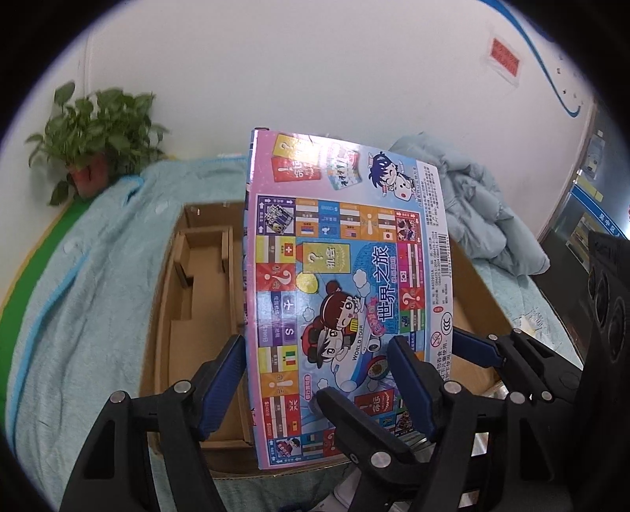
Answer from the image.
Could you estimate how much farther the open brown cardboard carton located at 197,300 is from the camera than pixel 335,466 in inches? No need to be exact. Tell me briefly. by 3in
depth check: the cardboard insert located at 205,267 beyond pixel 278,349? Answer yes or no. yes
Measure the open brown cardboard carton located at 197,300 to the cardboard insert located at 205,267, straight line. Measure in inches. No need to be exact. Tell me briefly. Around 2in, point to point.
